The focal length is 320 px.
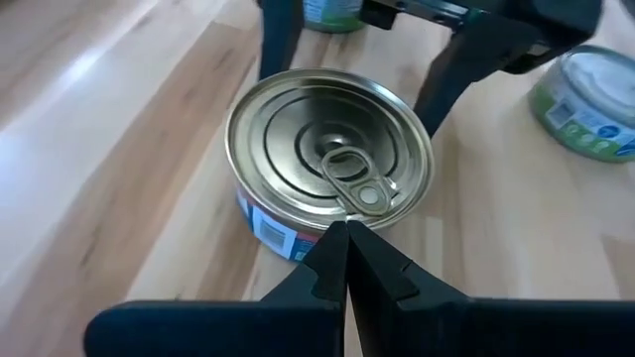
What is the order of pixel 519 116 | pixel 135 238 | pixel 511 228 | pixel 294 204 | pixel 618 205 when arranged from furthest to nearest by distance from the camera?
pixel 519 116 > pixel 618 205 > pixel 511 228 > pixel 135 238 > pixel 294 204

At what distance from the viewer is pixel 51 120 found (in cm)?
16.6

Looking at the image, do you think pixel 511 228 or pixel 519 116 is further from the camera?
pixel 519 116

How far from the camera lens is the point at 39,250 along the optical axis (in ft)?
0.430

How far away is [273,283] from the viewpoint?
13.9cm

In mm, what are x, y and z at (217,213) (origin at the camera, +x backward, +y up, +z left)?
(-153, -15, 49)

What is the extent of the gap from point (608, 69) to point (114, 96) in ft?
1.052

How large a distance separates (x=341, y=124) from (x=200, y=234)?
8.0 cm

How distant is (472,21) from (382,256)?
12.4 centimetres

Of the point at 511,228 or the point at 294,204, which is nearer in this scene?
the point at 294,204

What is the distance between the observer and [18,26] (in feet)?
0.651

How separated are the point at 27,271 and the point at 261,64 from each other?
0.130 meters

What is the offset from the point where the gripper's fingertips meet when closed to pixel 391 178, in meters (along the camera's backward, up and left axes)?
(-0.018, 0.020, -0.018)

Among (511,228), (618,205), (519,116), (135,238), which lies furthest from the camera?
(519,116)

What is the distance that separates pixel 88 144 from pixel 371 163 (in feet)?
0.468

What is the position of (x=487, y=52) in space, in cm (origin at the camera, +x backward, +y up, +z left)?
(-13.9, 5.6, -7.3)

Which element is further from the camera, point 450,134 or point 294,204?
point 450,134

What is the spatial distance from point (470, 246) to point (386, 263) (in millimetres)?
112

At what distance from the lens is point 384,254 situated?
79mm

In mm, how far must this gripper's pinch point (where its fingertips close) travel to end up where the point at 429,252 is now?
69

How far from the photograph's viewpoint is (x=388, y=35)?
0.260 metres

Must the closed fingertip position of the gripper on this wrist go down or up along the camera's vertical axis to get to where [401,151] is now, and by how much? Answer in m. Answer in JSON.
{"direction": "up", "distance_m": 0.032}

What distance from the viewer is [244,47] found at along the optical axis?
0.730 ft

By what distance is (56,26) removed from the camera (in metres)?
0.204

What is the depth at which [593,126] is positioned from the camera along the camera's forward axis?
201mm

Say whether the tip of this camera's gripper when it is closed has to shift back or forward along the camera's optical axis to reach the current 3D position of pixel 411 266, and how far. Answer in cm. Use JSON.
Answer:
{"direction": "back", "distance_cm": 3.8}

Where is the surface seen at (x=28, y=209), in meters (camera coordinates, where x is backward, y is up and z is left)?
(-0.139, -0.012, 0.128)
